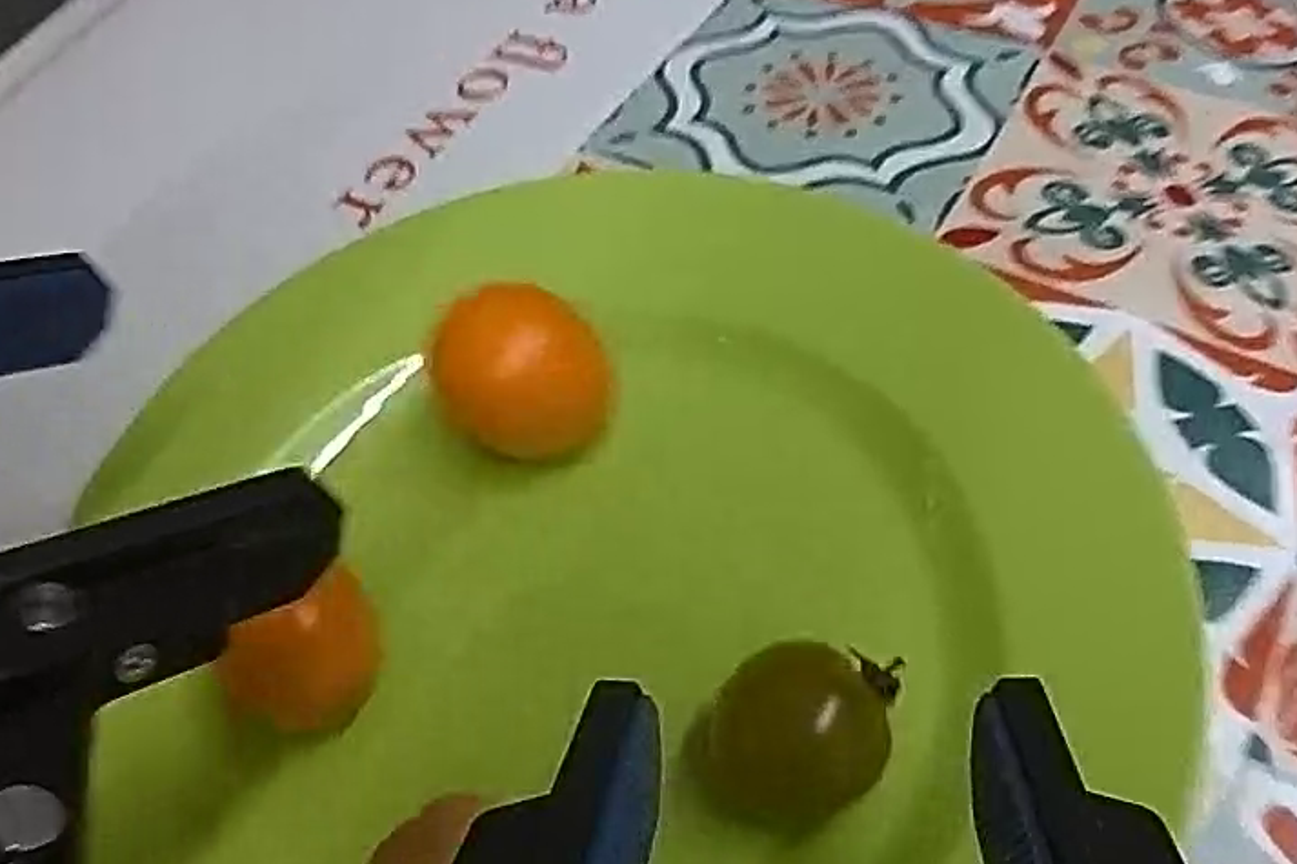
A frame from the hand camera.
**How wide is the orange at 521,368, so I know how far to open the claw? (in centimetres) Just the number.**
3.7

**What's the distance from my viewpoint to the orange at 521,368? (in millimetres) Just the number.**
204

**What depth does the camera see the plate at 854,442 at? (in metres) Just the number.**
0.217

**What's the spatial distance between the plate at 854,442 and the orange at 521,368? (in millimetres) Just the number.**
65

